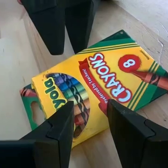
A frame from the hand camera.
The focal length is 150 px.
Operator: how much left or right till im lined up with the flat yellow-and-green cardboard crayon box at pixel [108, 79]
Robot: right by 12 mm
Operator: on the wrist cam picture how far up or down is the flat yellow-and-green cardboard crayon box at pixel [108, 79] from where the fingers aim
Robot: up by 16 mm
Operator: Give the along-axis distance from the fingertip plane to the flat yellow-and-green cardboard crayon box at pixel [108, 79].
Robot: 18 mm
